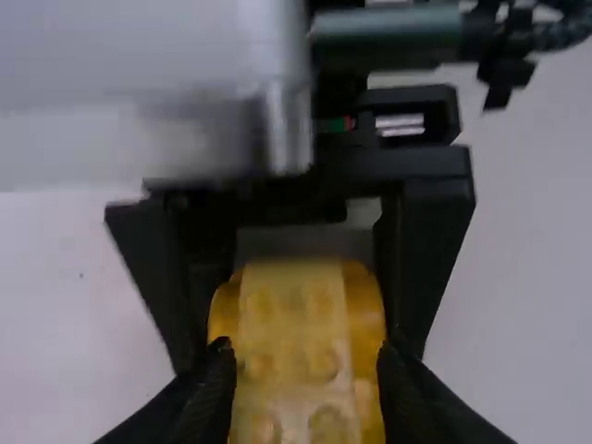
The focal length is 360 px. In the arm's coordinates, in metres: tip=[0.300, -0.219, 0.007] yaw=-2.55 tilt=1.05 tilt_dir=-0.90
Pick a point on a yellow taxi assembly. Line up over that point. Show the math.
Yellow taxi assembly: at (294, 324)
Going straight down, the gripper lands at: (308, 360)
Gap right in the picture ≈ -0.004 m
Gap up in the picture ≈ 0.011 m
Picture right, in the arm's axes = (cos(yaw), sin(yaw)) = (cos(-2.55), sin(-2.55)) = (-0.830, -0.558)
Picture up, in the arm's axes = (-sin(yaw), cos(yaw)) = (0.558, -0.830)
Move = gap right * picture right + gap up * picture up = -0.004 * (-0.830, -0.558) + 0.011 * (0.558, -0.830) = (0.009, -0.007) m
Goal = tip + move = (0.300, -0.219) + (0.009, -0.007) = (0.309, -0.226) m
Distance to move = sqrt(0.009^2 + (-0.007)^2) = 0.011 m
Already lined up (within 0.02 m)? 0.011 < 0.02, so yes
